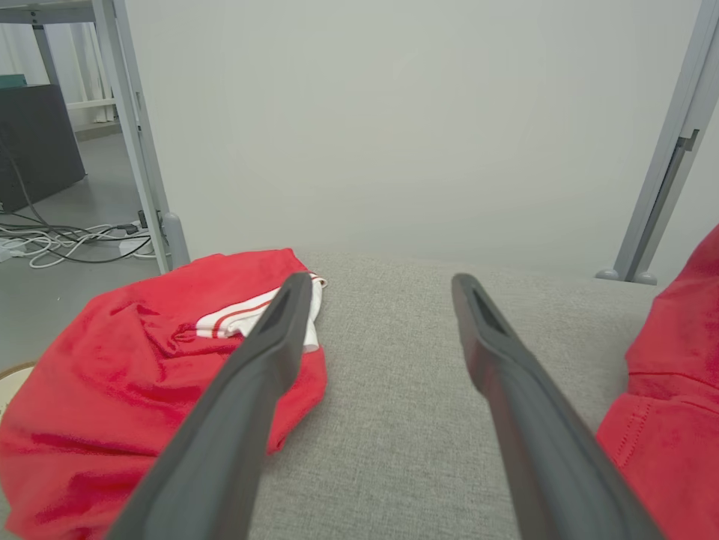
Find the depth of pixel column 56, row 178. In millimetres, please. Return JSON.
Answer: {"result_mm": 1623}
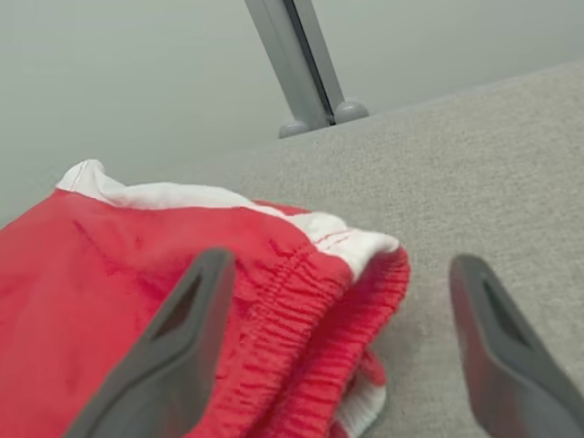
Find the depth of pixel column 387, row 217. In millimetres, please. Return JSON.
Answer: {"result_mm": 231}
